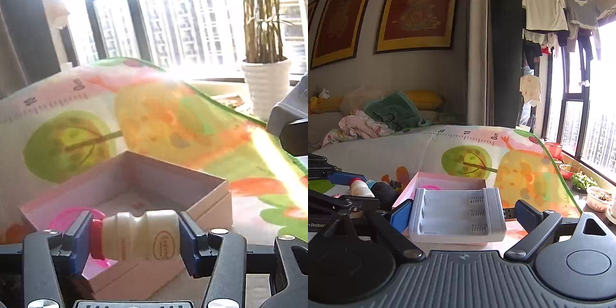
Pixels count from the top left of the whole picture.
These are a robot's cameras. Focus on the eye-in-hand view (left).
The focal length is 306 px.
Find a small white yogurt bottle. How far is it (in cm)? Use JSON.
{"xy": [140, 236], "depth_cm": 12.6}
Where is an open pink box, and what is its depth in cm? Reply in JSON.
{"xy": [208, 201], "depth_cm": 31.9}
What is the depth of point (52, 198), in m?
0.41
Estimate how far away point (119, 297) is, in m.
0.26
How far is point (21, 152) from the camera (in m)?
0.48
